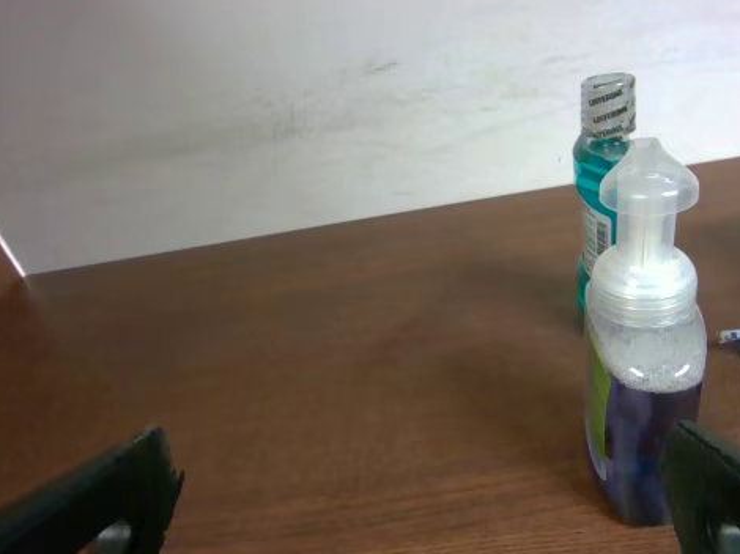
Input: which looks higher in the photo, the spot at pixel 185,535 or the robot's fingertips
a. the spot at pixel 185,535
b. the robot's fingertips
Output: b
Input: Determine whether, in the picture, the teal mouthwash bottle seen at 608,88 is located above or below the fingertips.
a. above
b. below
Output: a
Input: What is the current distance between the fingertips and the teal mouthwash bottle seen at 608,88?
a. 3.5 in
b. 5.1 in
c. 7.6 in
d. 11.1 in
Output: d
